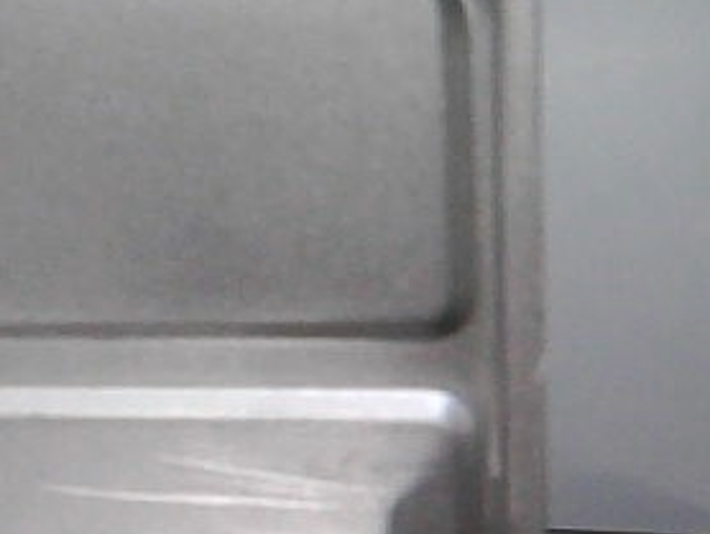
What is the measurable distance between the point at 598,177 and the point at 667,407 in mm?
196

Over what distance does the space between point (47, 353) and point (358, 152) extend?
0.143ft

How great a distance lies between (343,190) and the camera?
0.425ft

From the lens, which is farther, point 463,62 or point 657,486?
point 657,486

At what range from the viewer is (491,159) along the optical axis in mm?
122

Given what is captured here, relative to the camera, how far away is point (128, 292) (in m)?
0.139

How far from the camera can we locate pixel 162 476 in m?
0.146

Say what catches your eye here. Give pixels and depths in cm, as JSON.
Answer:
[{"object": "silver tray", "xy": [77, 241], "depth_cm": 13.9}]

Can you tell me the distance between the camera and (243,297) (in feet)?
0.446

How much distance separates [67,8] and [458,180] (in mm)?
43

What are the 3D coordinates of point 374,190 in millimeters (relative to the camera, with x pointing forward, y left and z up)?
(129, -2, 8)

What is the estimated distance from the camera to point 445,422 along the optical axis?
134 mm

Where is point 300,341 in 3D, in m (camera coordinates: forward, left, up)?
(0.136, 0.006, -0.008)

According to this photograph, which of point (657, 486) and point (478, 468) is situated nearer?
point (478, 468)

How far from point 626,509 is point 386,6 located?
3.222 feet

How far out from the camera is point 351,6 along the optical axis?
12.5 cm

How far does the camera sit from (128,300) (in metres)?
0.139
